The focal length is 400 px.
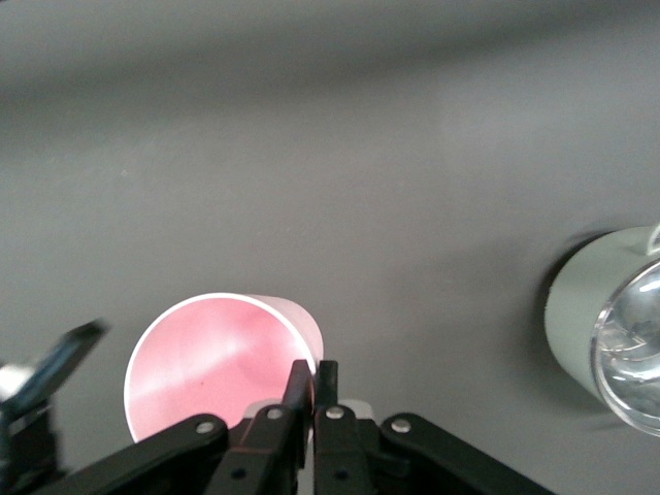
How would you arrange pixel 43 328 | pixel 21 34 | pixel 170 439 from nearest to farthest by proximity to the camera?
pixel 170 439 < pixel 21 34 < pixel 43 328

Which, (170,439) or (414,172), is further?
(414,172)

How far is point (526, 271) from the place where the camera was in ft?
1.892

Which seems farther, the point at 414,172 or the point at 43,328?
the point at 43,328

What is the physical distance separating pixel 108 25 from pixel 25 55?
0.403 feet

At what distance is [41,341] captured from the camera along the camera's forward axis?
2.022 feet

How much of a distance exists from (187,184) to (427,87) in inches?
13.96

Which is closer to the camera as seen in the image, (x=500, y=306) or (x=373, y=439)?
(x=373, y=439)

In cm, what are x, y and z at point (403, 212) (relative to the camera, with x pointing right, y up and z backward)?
(10.0, 5.1, -56.2)

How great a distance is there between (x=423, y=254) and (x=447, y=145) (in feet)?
0.503

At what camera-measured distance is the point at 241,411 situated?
198 mm

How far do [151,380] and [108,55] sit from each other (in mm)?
528

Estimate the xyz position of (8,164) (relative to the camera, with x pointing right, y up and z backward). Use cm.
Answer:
(-46.1, 12.0, -56.2)

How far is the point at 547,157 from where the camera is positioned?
0.542 metres

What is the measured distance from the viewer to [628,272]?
450 millimetres

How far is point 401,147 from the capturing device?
544 millimetres

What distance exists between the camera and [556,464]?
643 millimetres

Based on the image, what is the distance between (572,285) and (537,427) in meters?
0.263

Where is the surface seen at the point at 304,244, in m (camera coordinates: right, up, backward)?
(-0.041, 0.006, -0.575)

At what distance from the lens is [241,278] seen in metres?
0.588

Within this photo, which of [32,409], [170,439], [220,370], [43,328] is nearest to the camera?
[170,439]

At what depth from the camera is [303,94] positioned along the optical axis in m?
0.533

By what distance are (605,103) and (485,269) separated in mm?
270
